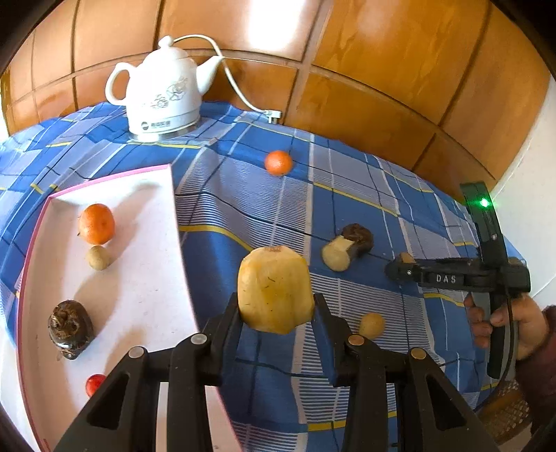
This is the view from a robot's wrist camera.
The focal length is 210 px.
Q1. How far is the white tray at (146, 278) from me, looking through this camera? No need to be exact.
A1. About 16 cm.

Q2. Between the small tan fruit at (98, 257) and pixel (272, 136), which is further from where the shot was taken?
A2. Pixel (272, 136).

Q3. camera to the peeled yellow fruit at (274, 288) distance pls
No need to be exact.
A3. About 10 cm.

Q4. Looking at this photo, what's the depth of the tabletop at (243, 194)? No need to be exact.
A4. About 26 cm.

